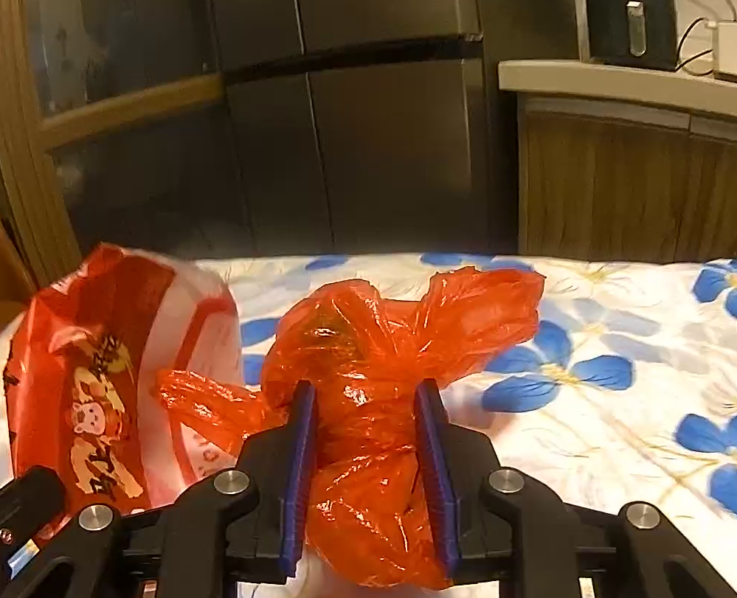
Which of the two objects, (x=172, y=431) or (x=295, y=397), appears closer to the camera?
(x=295, y=397)

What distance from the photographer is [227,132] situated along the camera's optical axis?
3.847ft

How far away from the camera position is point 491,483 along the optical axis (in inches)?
2.98

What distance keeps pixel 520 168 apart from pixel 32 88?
105.8 cm

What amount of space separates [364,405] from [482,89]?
70.8 cm

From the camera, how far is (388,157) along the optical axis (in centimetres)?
81.9

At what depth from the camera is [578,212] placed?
2.484 feet

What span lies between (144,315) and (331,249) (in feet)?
2.92

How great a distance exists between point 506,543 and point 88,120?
44.97 inches

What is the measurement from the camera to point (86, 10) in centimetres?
79.0

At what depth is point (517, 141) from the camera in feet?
2.60

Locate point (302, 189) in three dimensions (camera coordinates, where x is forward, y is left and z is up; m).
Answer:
(1.028, 0.153, 0.252)

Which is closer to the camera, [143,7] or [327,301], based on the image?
[327,301]

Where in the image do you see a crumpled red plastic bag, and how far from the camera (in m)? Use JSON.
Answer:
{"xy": [369, 349], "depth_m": 0.130}

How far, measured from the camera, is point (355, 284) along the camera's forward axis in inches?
5.65

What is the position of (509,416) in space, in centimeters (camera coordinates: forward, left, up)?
(21.7, -7.1, -5.9)

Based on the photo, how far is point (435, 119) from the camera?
717 mm
